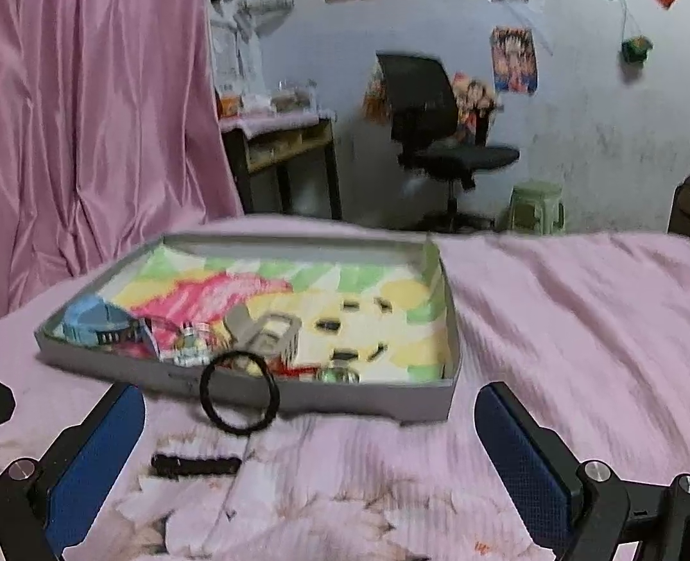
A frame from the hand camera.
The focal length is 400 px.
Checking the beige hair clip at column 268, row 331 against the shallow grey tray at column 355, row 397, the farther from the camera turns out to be the beige hair clip.
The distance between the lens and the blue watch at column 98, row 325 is 308 mm.
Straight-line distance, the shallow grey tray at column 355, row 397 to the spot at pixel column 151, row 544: 147 mm.
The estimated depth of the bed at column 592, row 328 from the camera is 299 mm.
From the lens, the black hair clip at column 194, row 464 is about 203 mm away.
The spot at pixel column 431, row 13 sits 1711 mm from the camera.
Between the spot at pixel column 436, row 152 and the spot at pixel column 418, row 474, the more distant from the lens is the spot at pixel column 436, row 152.
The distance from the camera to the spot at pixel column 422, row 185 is 2111 mm.
